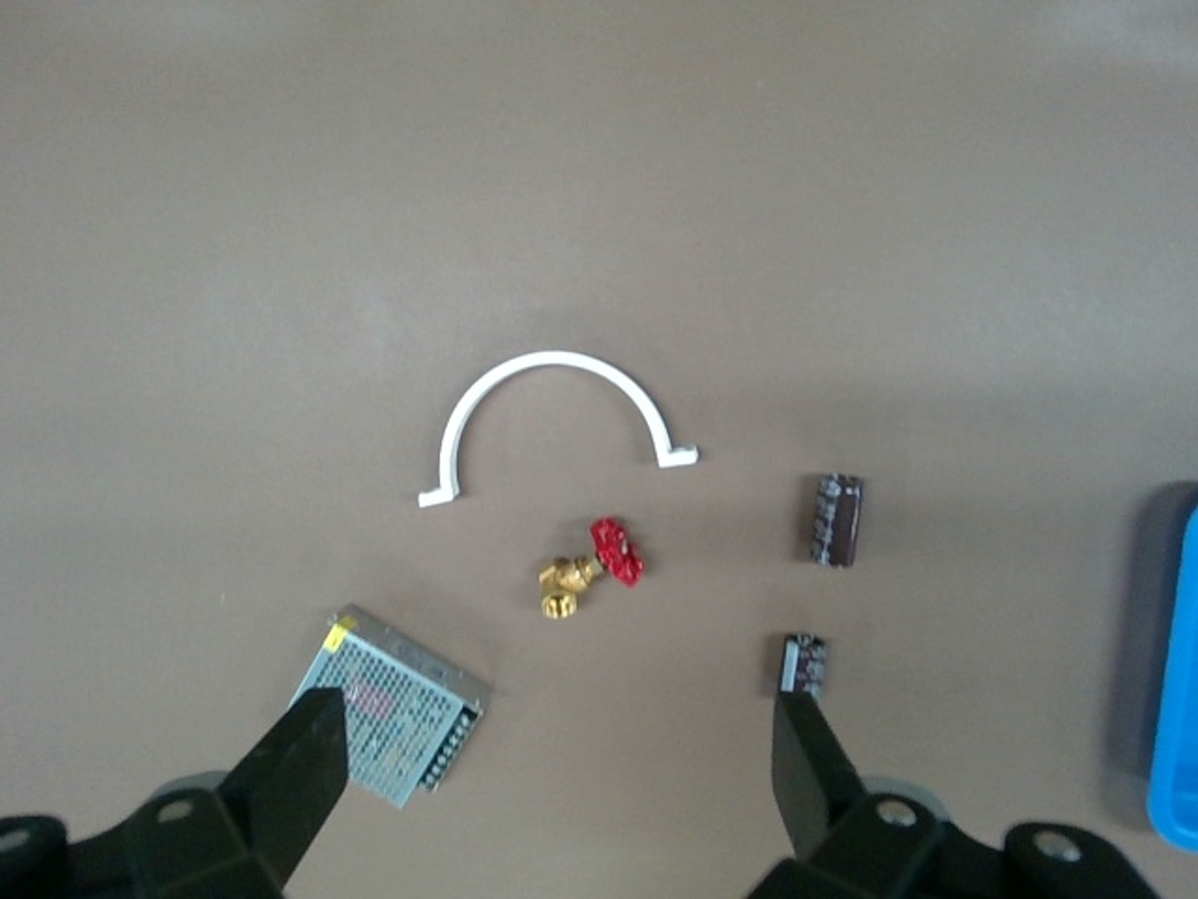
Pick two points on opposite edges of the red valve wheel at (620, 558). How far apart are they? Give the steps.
Real span ≈ 4.9 cm
Edge pixels: (598, 521), (635, 582)
Span in pixels = √((635 − 598)² + (582 − 521)²) = 71 px
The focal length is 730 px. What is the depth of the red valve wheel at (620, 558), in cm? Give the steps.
Distance = focal length × real span / span in pixels = 730 × 4.9 / 71 = 50.4 cm
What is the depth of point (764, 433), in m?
0.52
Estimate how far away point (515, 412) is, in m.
0.53
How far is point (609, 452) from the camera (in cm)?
52.7
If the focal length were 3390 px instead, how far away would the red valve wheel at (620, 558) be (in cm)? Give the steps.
Distance = focal length × real span / span in pixels = 3390 × 4.9 / 71 = 234.0 cm
